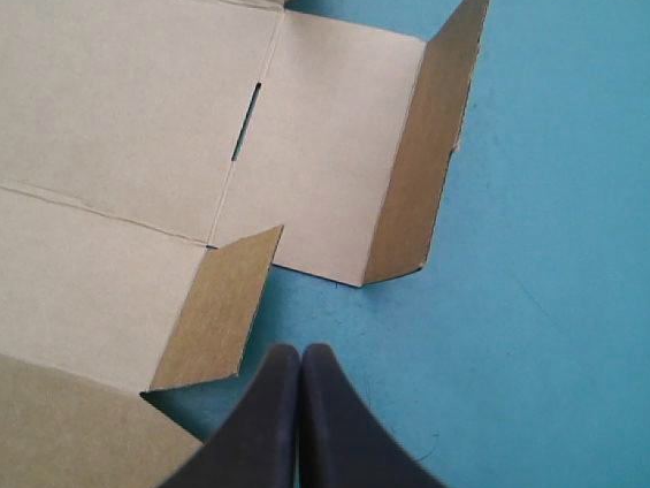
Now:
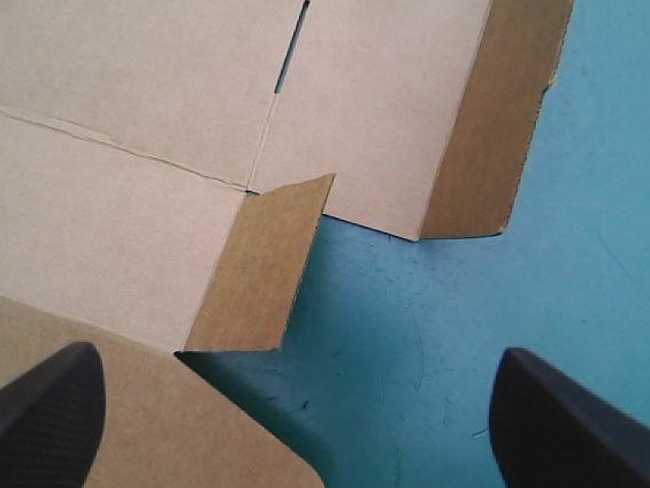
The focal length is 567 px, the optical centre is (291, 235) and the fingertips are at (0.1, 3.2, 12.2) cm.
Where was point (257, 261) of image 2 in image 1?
[217, 304]
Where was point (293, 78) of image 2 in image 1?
[248, 148]
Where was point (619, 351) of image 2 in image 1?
[539, 379]
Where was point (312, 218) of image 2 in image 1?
[265, 262]
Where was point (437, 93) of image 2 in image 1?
[372, 160]
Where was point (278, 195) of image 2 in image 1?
[235, 246]
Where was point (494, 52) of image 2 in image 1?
[415, 124]
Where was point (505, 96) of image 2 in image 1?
[424, 159]
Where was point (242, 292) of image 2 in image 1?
[203, 333]
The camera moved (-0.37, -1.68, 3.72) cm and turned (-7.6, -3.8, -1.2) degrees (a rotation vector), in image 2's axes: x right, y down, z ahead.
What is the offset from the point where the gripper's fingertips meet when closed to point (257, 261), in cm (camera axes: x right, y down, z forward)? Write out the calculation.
Match in image 1: (217, 304)
Lens distortion: small
Corrected for the turn = (217, 304) rotated by (7.6, 3.8, 1.2) degrees = (255, 227)
Disparity in y = 227 - 261 = -34 px
Pixels from centre = 227 - 235 = -8 px
Depth = (focal length * move down - pixels from centre * move ahead) / disparity = (567 * (-1.68) - (-8) * 3.72) / (-34) = (-952.56 - (-29.76)) / (-34) = -922.8 / (-34) = 27.1 cm
Right of the camera = (x - centre x) * depth / focal length = (257 - 291) * 27.1 / 567 = -1.6 cm
Down from the camera = (y - centre y) * depth / focal length = (261 - 235) * 27.1 / 567 = 1.2 cm
Offset = (right, down, depth) - fingertips = (-1.6, 1.2, 27.1) - (0.1, 3.2, 12.2) = (-1.7, -2.0, 14.9) cm
Between the fingers? no
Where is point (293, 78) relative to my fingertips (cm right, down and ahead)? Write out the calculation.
Match in image 1: (248, 148)
Lens distortion: small
Corrected for the turn = (248, 148) rotated by (7.6, 3.8, 1.2) degrees = (288, 69)
Disparity in y = 69 - 78 = -9 px, too small to triangulate
Estimated depth ~ 33.7 cm
Right of the camera = (x - centre x) * depth / focal length = (293 - 291) * 33.7 / 567 = 0.1 cm
Down from the camera = (y - centre y) * depth / focal length = (78 - 235) * 33.7 / 567 = -9.3 cm
Offset = (right, down, depth) - fingertips = (0.1, -9.3, 33.7) - (0.1, 3.2, 12.2) = (0.0, -12.5, 21.5) cm
Between the fingers? no
